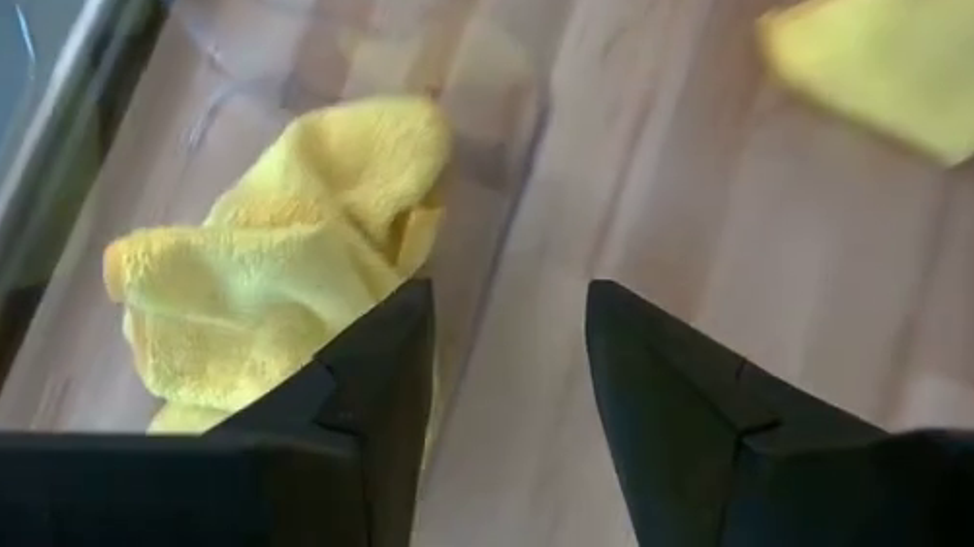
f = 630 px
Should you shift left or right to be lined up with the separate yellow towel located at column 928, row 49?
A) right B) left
A
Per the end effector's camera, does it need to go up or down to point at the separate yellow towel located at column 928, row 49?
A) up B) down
A
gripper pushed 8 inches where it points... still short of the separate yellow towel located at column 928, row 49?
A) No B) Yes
A
